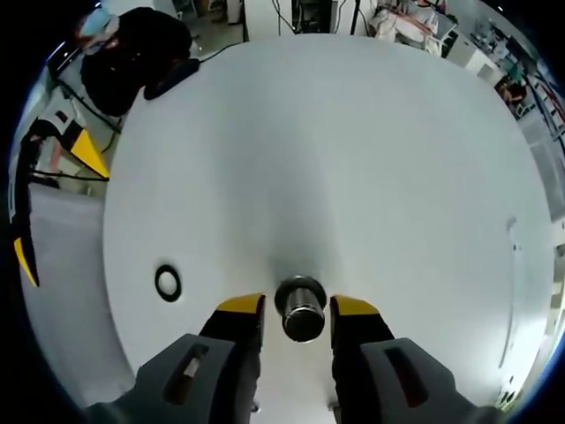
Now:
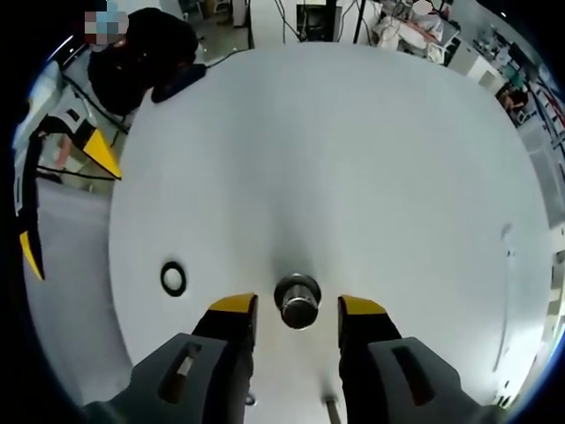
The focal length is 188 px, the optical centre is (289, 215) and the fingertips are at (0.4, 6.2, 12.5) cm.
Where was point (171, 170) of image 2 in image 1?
[164, 168]
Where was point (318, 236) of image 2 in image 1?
[320, 235]
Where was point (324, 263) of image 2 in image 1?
[327, 264]
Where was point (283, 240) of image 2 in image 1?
[283, 240]
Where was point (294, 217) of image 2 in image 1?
[294, 215]
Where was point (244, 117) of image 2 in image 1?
[239, 111]
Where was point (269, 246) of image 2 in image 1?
[268, 247]
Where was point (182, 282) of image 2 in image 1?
[177, 287]
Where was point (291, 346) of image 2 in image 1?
[295, 353]
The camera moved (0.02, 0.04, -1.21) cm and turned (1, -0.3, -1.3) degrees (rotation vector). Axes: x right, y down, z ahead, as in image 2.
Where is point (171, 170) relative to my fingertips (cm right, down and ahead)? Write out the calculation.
In image 1: (164, 168)
Lens distortion: too large to triangulate
Estimated depth ≈ 18.5 cm
Right of the camera ≈ -13.9 cm
Down from the camera ≈ -5.4 cm
From the fingertips = (right, down, depth) - fingertips = (-13.9, -5.4, 18.5) - (0.4, 6.2, 12.5) = (-14.3, -11.6, 6.0) cm
Between the fingers? no
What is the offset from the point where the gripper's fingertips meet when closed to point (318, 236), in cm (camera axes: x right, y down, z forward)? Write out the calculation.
In image 1: (320, 235)
Lens distortion: small
With the camera's turn undone = (320, 235) rotated by (-1, 0.3, 1.3) degrees = (321, 239)
Parallax in x = 321 - 318 = 3 px, too small to triangulate
Estimated depth ≈ 15.9 cm
Right of the camera = (x - centre x) * depth / focal length = (318 - 289) * 15.9 / 188 = 2.5 cm
Down from the camera = (y - centre y) * depth / focal length = (236 - 215) * 15.9 / 188 = 1.8 cm
From the fingertips = (right, down, depth) - fingertips = (2.5, 1.8, 15.9) - (0.4, 6.2, 12.5) = (2.1, -4.4, 3.4) cm
Between the fingers? no
